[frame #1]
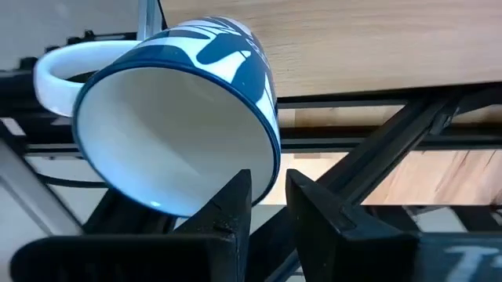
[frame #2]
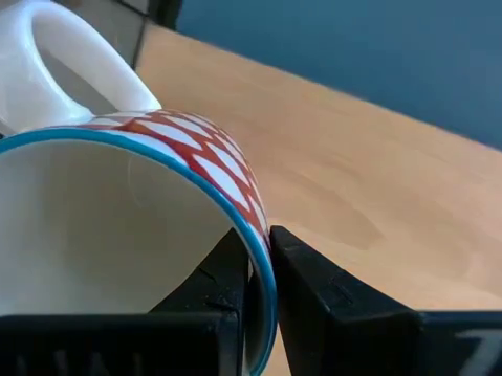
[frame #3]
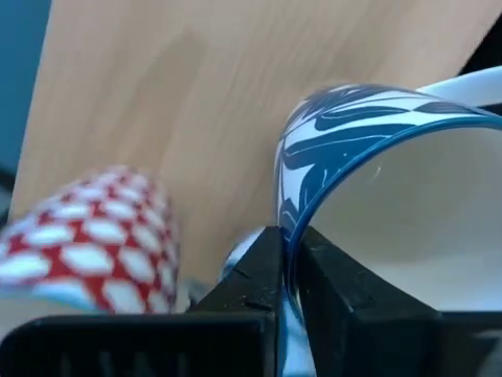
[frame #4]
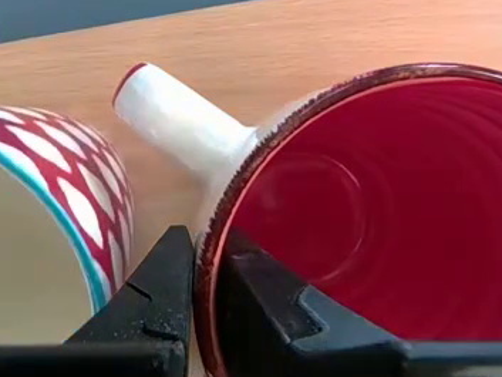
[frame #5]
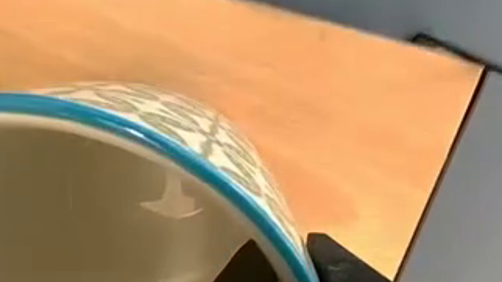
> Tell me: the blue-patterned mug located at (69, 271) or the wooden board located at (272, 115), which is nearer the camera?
The blue-patterned mug
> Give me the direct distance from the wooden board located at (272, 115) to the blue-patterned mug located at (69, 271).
3.4 in
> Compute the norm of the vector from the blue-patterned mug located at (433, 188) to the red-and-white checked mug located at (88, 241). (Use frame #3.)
5.1 in
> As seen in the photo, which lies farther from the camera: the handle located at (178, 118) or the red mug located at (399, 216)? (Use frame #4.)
The red mug
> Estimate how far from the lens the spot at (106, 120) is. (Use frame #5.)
2.8 in
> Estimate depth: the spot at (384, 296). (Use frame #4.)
6.1 in
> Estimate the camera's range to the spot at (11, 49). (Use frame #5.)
6.7 in
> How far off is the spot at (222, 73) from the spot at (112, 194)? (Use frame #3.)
3.3 in
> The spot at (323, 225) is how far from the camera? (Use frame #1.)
2.6 in
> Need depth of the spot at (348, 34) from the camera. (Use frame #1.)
7.1 in
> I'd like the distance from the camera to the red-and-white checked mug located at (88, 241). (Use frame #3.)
4.8 in
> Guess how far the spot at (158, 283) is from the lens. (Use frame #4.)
3.0 in
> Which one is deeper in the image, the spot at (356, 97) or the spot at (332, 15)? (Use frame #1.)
The spot at (356, 97)
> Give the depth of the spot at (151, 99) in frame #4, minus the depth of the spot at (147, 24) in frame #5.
-1.7 in
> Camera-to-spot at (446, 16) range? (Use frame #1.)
6.5 in
